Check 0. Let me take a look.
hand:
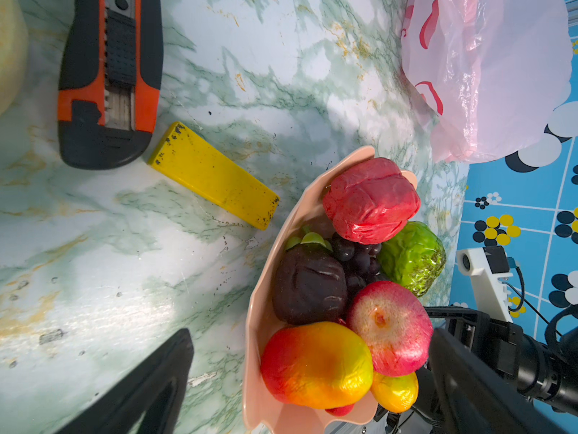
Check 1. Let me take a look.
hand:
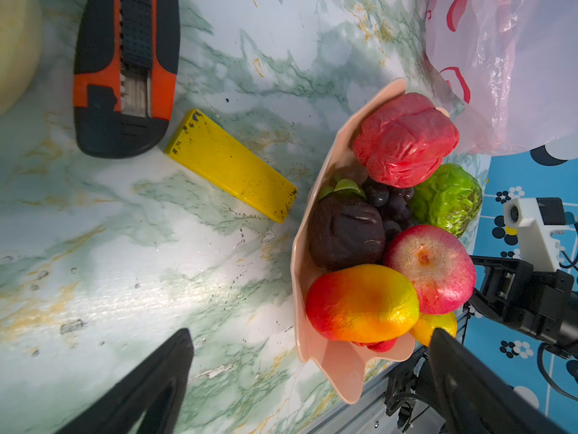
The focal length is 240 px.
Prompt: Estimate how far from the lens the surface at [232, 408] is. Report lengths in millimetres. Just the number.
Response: 216

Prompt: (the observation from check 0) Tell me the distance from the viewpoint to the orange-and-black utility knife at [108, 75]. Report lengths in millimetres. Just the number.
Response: 123

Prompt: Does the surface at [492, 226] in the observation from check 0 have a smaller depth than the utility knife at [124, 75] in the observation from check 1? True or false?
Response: false

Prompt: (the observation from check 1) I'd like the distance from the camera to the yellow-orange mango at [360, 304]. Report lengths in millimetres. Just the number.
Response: 142

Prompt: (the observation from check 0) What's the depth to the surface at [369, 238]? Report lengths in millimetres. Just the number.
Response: 184

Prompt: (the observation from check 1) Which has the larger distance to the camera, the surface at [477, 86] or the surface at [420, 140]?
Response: surface at [477, 86]

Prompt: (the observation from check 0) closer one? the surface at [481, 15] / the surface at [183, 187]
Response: surface at [183, 187]

